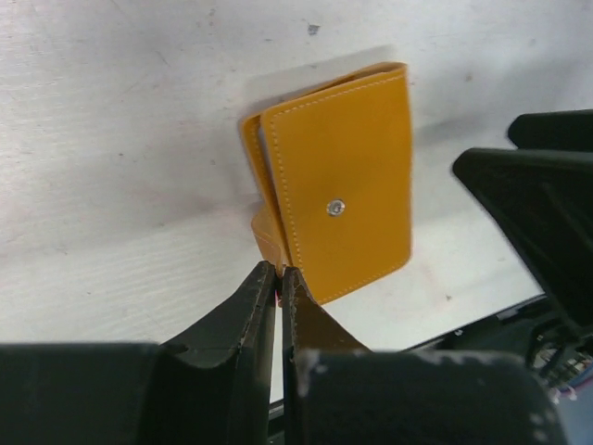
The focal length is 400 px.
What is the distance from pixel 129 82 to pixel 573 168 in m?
0.162

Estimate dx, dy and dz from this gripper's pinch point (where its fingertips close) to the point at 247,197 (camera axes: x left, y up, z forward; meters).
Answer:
(0.017, 0.030, 0.041)

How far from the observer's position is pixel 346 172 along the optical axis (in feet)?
0.582

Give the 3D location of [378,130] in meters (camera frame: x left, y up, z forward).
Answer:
(-0.036, 0.040, 0.175)

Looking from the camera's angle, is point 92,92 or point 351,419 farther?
point 92,92

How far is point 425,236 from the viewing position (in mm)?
253

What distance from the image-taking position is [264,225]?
0.621ft

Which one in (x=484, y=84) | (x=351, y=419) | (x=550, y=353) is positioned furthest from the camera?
(x=550, y=353)

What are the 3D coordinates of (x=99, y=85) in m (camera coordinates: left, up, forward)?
(0.072, 0.050, 0.145)

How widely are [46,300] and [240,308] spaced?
0.122m

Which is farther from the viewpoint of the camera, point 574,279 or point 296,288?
point 574,279

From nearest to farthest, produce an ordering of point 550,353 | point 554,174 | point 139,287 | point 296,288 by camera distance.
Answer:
point 296,288, point 554,174, point 139,287, point 550,353

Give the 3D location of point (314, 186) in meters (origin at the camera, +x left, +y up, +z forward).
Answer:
(-0.008, 0.015, 0.173)

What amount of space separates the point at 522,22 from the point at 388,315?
18.8 centimetres

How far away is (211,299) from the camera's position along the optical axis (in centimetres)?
20.8

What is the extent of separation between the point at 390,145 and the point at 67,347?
0.547 feet

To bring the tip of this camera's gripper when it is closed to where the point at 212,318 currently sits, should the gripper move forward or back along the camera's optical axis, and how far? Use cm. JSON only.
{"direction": "back", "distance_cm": 5.7}

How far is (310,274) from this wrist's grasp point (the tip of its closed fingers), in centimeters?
4.7

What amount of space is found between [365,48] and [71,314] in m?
0.179

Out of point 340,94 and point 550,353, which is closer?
point 340,94

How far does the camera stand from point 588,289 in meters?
0.149

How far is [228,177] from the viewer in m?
0.181

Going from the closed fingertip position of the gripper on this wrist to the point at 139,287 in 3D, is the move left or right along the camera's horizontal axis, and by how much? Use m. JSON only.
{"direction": "left", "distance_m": 0.068}

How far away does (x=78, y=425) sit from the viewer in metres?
0.029

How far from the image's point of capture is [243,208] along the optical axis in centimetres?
19.1

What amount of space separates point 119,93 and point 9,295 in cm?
9.7

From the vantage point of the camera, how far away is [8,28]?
0.417 feet
